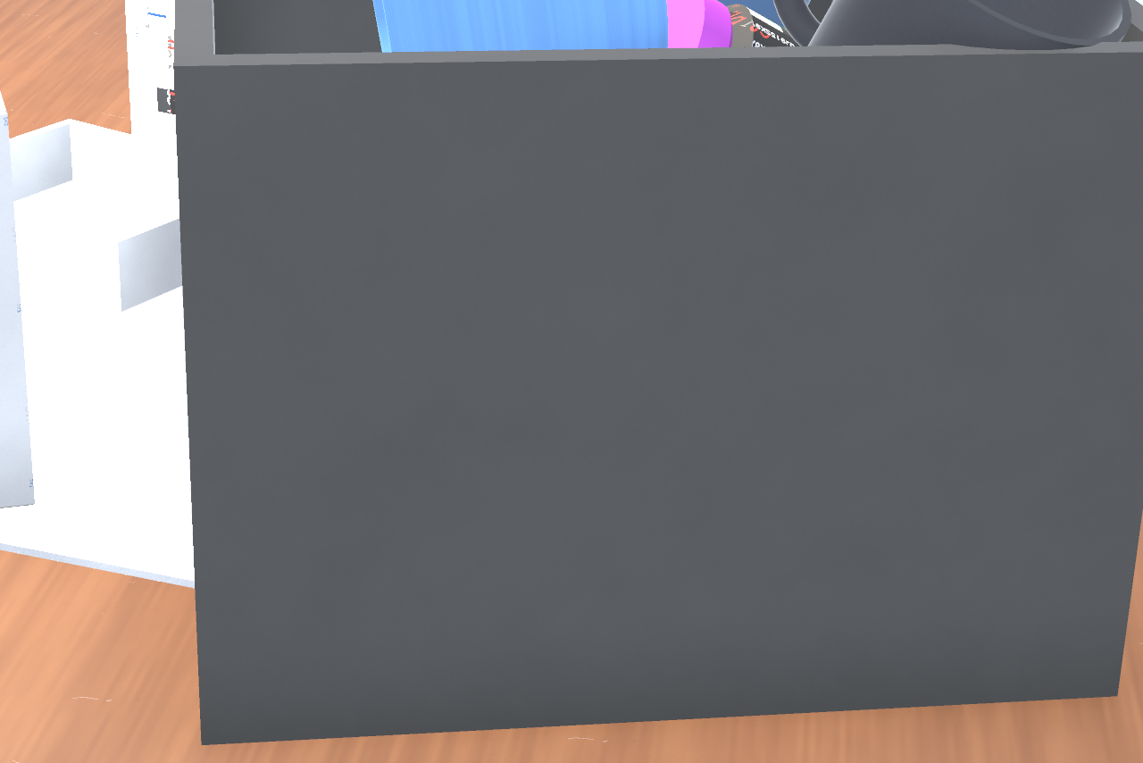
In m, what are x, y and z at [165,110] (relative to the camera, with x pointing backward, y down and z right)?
(-1.221, -0.137, -0.205)

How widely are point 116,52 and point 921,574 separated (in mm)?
843

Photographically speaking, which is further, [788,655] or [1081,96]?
[788,655]

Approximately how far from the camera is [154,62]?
1.21 meters

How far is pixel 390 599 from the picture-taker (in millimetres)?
747

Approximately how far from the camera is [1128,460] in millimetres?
765

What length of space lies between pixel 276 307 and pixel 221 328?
1.7 cm

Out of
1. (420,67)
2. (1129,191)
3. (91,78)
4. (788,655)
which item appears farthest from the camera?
(91,78)

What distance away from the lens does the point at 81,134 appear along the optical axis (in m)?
1.22

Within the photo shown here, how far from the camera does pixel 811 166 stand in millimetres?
709

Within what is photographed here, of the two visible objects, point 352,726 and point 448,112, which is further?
point 352,726

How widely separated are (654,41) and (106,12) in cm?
83.0

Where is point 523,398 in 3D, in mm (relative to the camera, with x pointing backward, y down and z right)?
(-726, 5, -14)

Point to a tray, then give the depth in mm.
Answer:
(100, 199), 1210 mm

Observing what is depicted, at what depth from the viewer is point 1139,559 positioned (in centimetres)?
89.6

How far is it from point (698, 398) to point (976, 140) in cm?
11.3

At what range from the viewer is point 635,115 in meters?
0.69

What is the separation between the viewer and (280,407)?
2.349 ft
